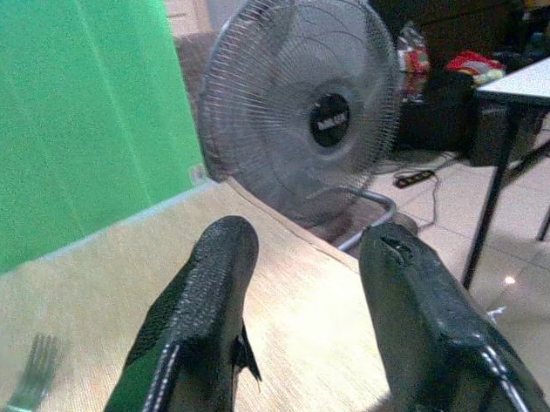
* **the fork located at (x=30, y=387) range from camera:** 0.24 m.
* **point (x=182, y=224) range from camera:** 0.39 m.
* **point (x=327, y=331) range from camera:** 0.25 m.
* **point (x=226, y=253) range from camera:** 0.08 m.
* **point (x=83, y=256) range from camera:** 0.37 m.
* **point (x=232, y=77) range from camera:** 0.51 m.
